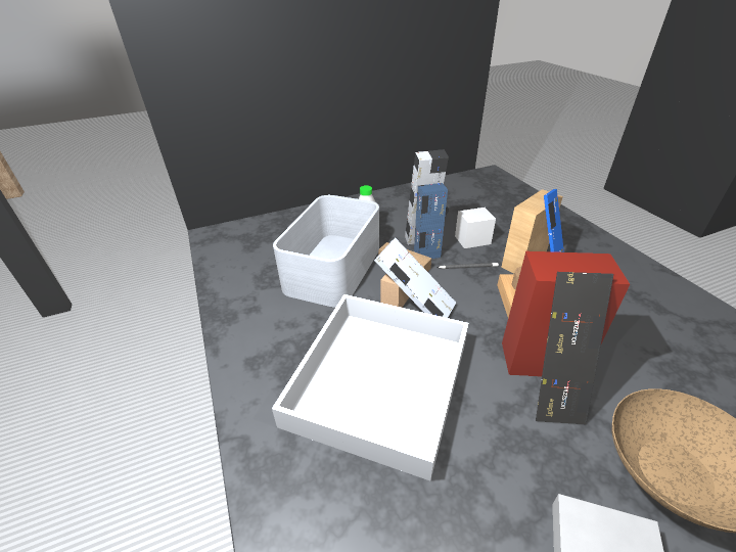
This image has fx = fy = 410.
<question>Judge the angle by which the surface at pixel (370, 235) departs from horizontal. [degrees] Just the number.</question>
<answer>90</answer>
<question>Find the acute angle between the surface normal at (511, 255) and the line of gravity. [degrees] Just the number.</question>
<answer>90</answer>
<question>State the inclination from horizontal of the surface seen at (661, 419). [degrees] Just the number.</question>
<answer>41</answer>
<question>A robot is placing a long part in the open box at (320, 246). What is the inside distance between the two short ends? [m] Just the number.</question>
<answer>0.245</answer>
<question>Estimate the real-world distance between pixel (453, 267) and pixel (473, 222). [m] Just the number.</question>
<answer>0.124</answer>
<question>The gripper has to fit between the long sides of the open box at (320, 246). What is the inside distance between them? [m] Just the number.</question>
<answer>0.149</answer>
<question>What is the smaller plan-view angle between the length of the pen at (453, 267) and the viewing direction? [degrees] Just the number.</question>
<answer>88</answer>
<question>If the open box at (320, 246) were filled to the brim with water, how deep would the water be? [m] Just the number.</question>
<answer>0.115</answer>
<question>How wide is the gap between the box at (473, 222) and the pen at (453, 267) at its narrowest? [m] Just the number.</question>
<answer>0.072</answer>
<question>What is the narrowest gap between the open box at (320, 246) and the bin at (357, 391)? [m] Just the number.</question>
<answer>0.024</answer>
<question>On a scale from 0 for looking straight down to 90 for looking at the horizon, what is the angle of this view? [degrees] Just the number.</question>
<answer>52</answer>
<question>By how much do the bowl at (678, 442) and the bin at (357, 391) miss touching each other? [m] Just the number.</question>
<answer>0.224</answer>
